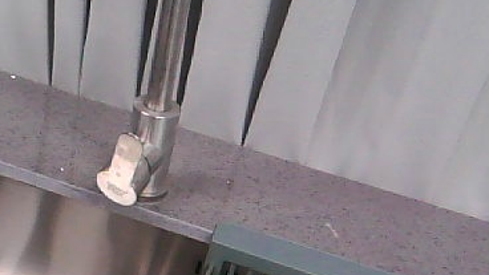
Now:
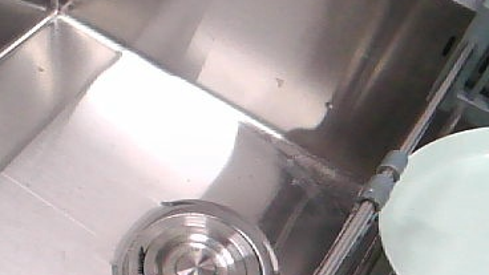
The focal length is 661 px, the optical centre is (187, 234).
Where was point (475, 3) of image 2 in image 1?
[206, 239]
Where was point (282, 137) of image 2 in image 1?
out of view
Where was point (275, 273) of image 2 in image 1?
out of view
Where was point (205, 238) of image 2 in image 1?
out of view
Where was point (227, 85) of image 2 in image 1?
out of view
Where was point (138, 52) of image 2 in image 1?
out of view
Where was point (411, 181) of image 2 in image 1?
out of view
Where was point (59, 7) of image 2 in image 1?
out of view
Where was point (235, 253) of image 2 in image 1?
out of view
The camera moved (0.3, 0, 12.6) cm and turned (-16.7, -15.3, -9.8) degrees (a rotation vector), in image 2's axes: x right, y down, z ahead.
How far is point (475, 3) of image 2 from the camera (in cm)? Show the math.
Same point in image 1: (206, 239)
Lens distortion: too large to triangulate
Depth by eye ≈ 44.5 cm
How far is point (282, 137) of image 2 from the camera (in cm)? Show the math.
Same point in image 1: out of view, so can't triangulate
Depth by eye ≈ 62.3 cm
